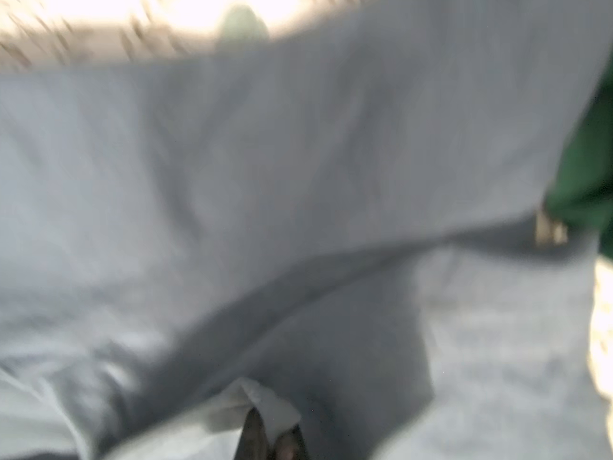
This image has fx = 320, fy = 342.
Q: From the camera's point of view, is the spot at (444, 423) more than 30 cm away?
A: no
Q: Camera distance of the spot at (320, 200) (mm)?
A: Approximately 123 mm.
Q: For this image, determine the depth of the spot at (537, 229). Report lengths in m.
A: Around 0.154 m.
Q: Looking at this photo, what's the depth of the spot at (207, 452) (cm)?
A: Depth: 12.0 cm.
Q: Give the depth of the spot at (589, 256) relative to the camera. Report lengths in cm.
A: 14.2 cm.
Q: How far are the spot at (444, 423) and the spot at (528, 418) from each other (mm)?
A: It's about 36 mm.
